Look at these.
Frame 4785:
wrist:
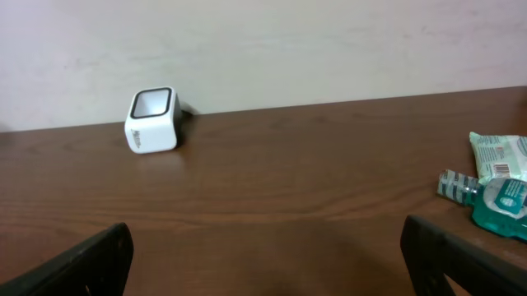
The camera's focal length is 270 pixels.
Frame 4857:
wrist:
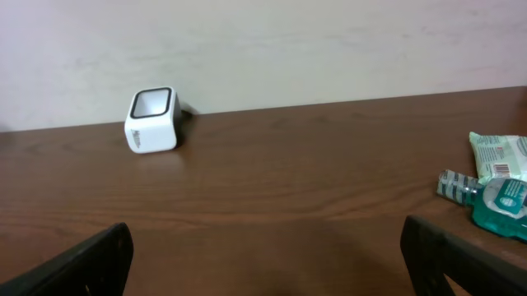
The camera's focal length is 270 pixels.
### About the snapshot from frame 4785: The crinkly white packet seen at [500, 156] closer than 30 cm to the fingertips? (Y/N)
N

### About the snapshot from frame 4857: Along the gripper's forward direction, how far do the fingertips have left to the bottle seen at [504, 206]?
About 14.1 cm

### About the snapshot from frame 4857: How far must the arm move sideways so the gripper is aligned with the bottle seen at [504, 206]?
23.7 cm right

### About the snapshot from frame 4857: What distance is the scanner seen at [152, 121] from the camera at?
About 45.7 cm

